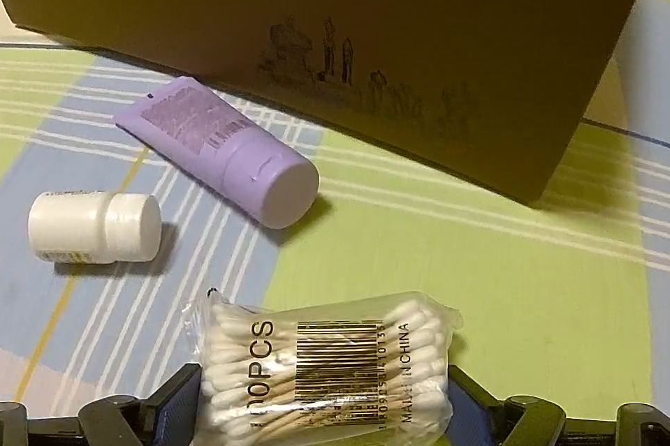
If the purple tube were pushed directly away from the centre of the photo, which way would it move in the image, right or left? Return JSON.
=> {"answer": "left"}
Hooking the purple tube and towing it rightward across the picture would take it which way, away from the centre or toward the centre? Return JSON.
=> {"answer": "toward the centre"}
